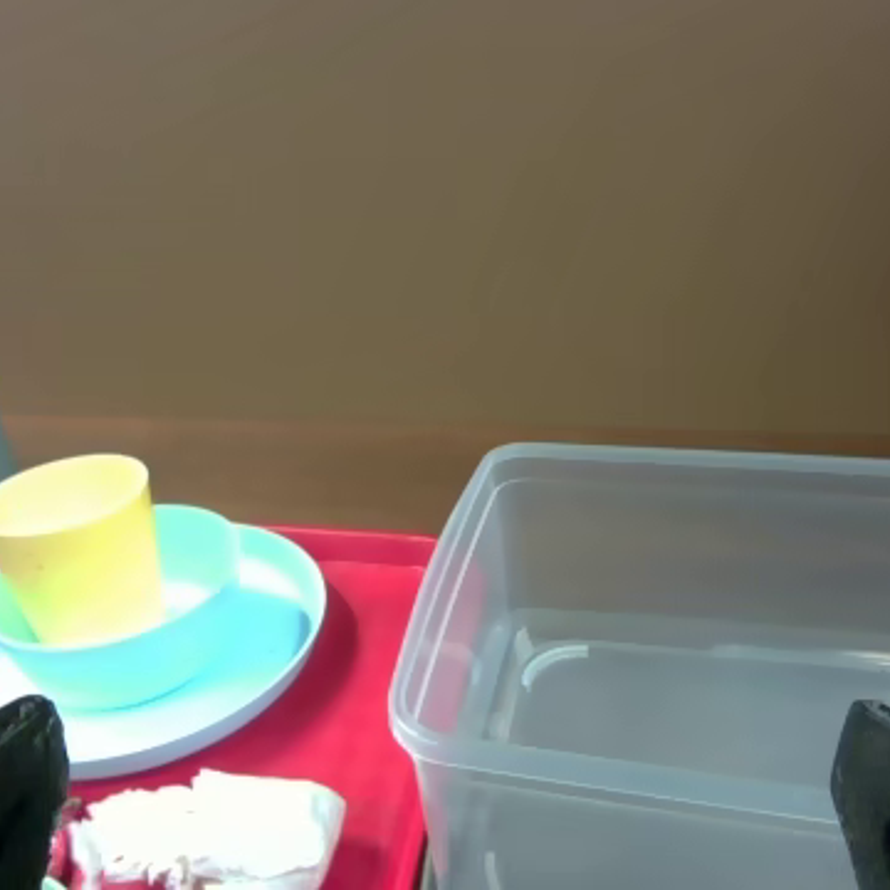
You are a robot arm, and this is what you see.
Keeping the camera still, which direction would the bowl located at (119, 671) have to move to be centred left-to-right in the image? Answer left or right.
Right.
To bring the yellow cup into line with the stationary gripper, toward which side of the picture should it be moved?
Right.
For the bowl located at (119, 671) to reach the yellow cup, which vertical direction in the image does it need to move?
Up.
